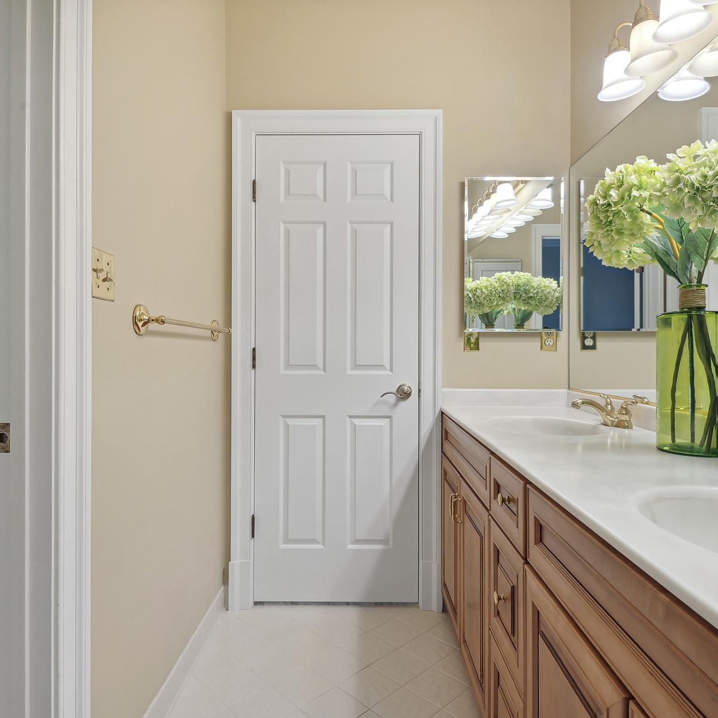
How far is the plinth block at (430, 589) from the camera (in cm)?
216.0
